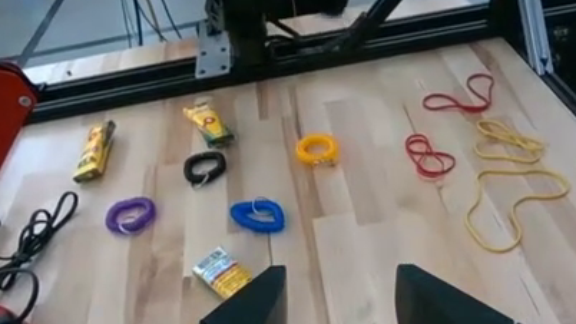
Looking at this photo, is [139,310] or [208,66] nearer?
[139,310]

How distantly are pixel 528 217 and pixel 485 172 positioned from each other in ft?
0.23

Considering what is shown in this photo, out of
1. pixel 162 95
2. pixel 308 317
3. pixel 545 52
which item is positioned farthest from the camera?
pixel 162 95

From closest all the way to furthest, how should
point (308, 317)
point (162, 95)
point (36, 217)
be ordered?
point (308, 317) → point (36, 217) → point (162, 95)

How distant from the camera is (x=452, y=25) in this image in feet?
2.26

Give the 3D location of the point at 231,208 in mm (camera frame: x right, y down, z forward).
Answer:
(-59, 49, 488)

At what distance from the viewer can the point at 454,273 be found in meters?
0.40

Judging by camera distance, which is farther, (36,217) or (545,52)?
(545,52)

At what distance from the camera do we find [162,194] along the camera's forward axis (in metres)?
0.53

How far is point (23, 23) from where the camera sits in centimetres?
352.2

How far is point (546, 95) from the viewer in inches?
22.06

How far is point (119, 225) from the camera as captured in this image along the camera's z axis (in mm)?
501

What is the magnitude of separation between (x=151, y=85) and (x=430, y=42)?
408 mm

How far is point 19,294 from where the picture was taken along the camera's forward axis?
453mm

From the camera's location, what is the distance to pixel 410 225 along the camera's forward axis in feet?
1.46

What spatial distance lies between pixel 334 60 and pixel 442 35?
0.16 m

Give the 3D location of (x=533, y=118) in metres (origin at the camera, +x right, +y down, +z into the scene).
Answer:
(0.285, -0.050, 0.532)

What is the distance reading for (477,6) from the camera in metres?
0.71

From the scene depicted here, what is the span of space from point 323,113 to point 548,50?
30.3 cm

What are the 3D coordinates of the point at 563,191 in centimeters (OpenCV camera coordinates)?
(27.1, 2.9, 44.5)

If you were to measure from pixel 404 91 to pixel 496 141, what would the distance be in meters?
0.14

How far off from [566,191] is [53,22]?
3.75 m

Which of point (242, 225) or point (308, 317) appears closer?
point (308, 317)
